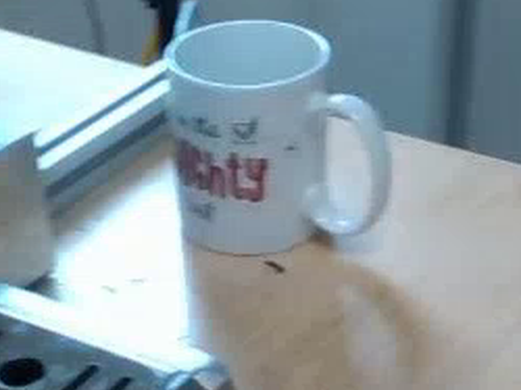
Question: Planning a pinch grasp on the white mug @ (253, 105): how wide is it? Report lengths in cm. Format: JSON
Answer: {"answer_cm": 10.2}

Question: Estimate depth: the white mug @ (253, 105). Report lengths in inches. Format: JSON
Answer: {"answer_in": 23.7}

